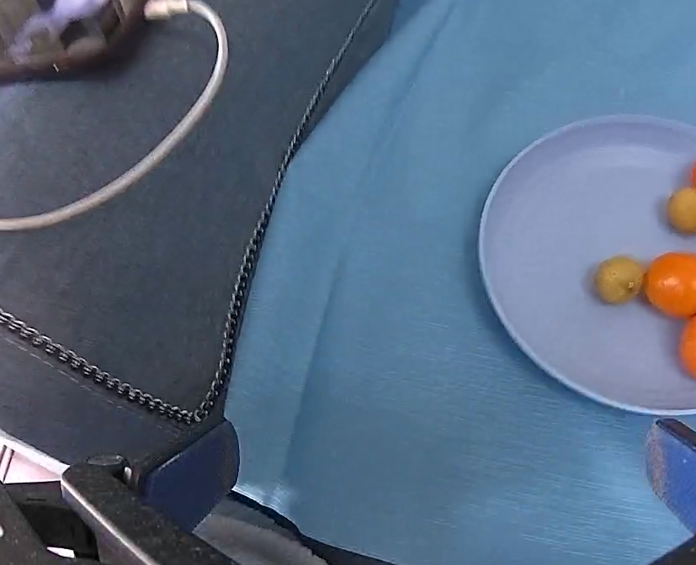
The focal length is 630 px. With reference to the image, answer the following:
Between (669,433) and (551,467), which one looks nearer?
(669,433)

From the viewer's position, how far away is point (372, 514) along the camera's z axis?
0.942ft

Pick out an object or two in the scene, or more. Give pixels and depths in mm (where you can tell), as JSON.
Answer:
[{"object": "blue cloth", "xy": [549, 31], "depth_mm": 430}, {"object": "grey-blue armrest", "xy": [170, 258], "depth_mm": 277}, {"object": "phone", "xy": [44, 27], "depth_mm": 277}, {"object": "lavender plate", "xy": [549, 182], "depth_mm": 349}, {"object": "white cable", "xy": [179, 133]}]

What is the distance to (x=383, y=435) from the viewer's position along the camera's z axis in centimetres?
30.4

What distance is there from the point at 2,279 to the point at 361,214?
0.210 metres

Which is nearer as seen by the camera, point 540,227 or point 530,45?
point 540,227

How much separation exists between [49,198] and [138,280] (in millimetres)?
53

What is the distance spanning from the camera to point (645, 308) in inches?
11.99

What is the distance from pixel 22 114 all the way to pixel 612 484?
1.080 ft

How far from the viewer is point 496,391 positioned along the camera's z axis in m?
0.304

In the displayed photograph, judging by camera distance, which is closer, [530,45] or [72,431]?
[72,431]

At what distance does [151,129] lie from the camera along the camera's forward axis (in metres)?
0.267

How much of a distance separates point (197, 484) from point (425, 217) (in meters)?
0.267

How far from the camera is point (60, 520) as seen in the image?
0.284 feet

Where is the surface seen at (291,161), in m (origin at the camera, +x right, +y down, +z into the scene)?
(-0.034, -0.072, 0.367)

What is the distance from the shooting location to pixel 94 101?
26.2cm

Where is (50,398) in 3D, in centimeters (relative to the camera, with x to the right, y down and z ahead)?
(-11.9, 4.5, 22.5)

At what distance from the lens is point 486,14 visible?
446 millimetres
